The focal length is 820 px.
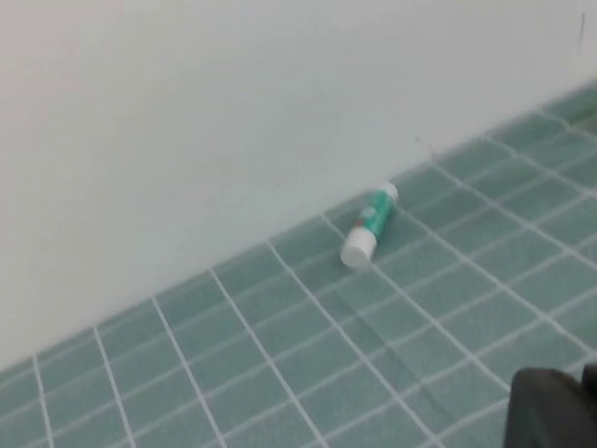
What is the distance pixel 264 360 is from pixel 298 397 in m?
0.046

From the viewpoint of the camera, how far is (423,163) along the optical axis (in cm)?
67.7

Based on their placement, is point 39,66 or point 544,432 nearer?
point 544,432

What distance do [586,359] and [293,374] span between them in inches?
6.58

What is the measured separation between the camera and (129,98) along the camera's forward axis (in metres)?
0.565

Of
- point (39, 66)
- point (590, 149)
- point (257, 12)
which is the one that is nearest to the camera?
point (39, 66)

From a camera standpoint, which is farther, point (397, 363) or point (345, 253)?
point (345, 253)

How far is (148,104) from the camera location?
0.572 metres

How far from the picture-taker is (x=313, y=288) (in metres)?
0.575

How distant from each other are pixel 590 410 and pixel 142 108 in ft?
1.651

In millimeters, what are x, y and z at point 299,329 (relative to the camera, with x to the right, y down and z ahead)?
(1, 69, 540)

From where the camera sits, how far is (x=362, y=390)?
1.551ft

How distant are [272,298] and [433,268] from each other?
0.374 ft

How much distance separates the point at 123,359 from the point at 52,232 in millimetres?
105

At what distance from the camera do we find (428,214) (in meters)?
0.609

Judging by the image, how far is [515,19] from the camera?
656 mm

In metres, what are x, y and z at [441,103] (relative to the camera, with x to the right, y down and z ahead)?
(0.114, -0.096, 0.662)

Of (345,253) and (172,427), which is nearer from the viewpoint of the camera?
(172,427)

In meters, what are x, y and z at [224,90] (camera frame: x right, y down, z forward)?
(-0.053, -0.096, 0.589)

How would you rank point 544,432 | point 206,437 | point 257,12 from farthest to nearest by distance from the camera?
point 257,12 → point 206,437 → point 544,432

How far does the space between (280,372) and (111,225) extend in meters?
0.180

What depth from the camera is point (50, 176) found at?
22.31 inches

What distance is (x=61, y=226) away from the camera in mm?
585
